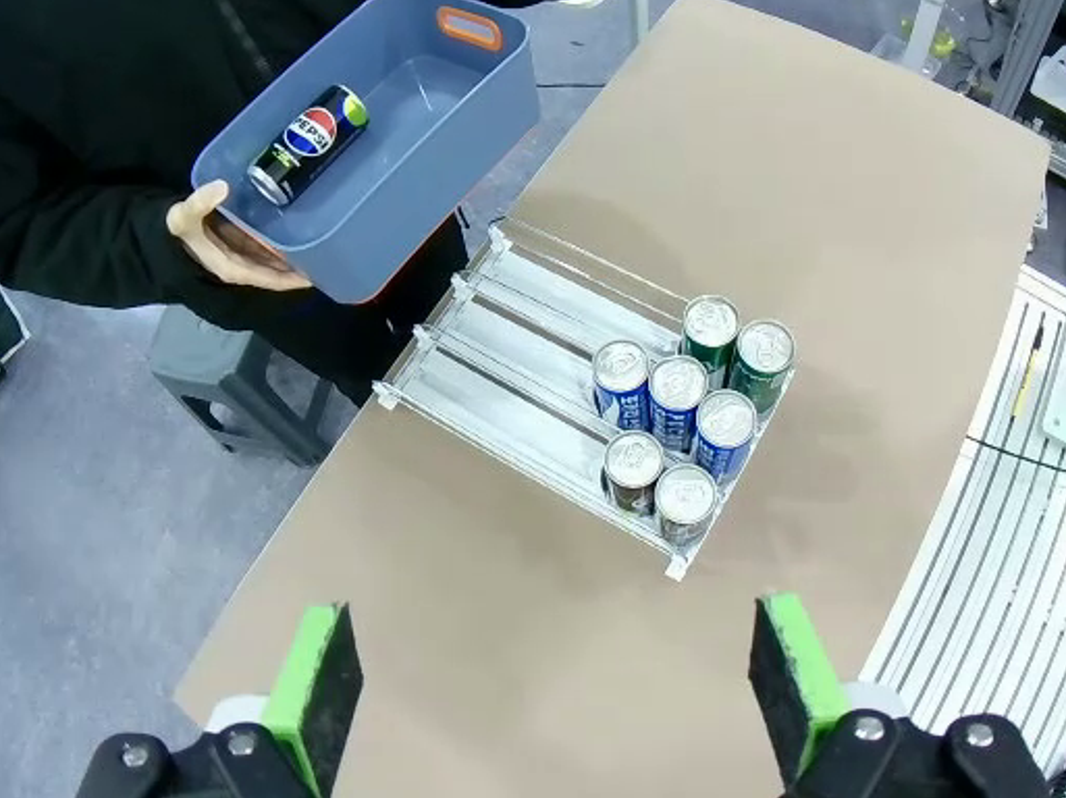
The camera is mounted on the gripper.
> Would the blue-and-white can located at (726,420) take up less room on the table than the blue bin located at (439,63)?
yes
> If you number the objects in this photo along a horizontal line so that the Pepsi can located at (310,144) gets a smaller number than the blue-and-white can located at (726,420), do you start counting from the left or right?
left
> Which side of the Pepsi can located at (310,144) would I tap, right or left as seen in the image, to move it closer to the blue-and-white can located at (726,420)?
left
